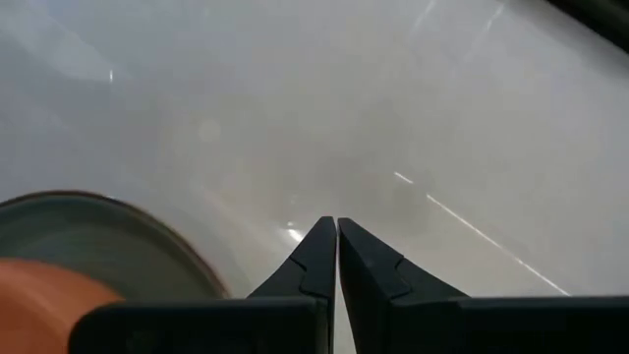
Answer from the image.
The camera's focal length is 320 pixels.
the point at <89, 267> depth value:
24.5 cm.
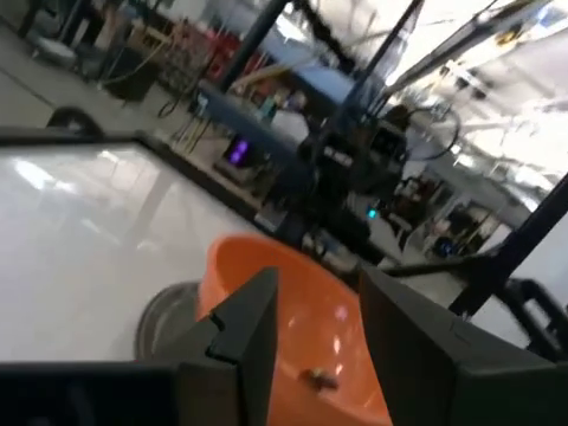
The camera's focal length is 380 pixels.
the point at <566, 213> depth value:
66.4 cm.
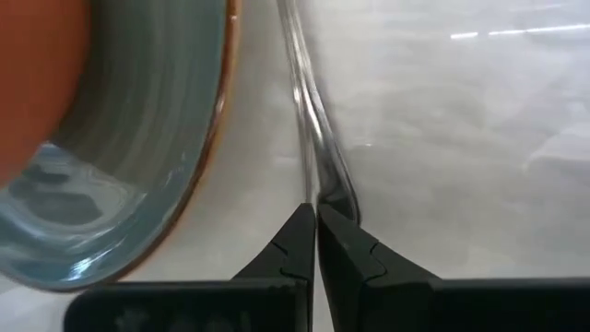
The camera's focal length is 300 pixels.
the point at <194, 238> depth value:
13.9 cm.
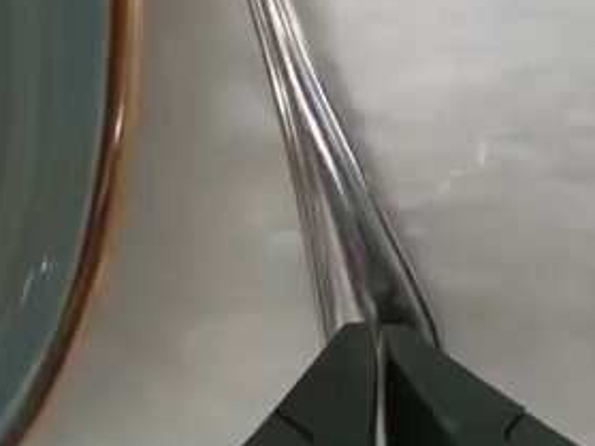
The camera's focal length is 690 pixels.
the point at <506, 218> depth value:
10.9 cm.
